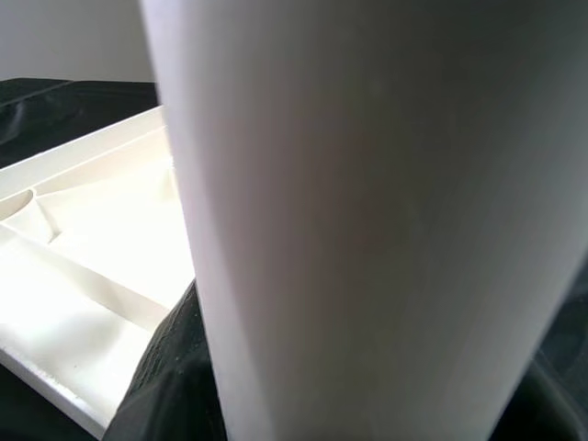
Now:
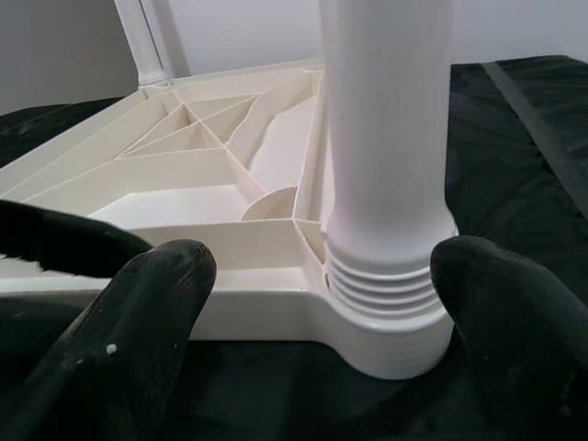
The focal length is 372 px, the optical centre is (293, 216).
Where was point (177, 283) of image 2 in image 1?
on the gripper
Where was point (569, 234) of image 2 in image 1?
out of view
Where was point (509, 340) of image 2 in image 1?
on the gripper
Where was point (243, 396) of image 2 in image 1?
out of view
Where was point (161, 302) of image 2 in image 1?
on the gripper
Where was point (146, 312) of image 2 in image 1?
on the gripper
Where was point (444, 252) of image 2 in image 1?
on the gripper
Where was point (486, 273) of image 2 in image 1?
on the gripper
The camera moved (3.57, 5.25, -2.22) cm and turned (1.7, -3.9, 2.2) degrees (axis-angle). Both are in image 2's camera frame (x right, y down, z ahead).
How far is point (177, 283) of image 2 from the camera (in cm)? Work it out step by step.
In image 1: it moves with the camera, so can't triangulate
Depth: about 7.8 cm
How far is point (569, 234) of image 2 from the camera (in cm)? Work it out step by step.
In image 1: out of view, so can't triangulate
Depth: about 20.0 cm
